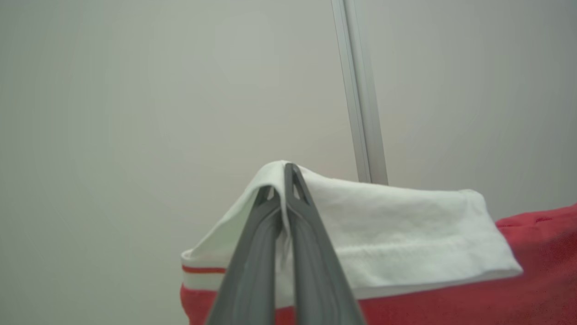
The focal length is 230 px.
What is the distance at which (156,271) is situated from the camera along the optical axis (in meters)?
0.419

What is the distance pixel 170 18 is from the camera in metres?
0.376

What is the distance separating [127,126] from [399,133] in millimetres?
531

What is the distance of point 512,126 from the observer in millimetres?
510

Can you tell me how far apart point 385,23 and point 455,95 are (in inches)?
9.19

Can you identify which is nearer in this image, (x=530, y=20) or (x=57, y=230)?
(x=57, y=230)

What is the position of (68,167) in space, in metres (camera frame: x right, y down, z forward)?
(-0.354, 0.008, 0.350)

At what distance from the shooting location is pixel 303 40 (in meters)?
0.448

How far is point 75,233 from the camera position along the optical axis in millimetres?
373

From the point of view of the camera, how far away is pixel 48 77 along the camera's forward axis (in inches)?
13.09

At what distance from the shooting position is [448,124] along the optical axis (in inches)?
20.27

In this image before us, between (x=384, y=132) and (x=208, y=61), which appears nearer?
(x=208, y=61)

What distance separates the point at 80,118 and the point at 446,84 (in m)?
0.725

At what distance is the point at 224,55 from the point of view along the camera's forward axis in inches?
16.56

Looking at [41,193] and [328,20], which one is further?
[328,20]

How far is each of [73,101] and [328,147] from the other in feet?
1.467

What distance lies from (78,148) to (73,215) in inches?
4.41

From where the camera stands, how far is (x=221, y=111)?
1.405ft

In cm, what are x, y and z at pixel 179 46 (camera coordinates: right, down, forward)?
(-19.5, -20.8, 39.2)

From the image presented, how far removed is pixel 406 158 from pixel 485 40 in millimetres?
311

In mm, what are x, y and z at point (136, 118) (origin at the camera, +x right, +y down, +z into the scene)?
(-252, -73, 368)
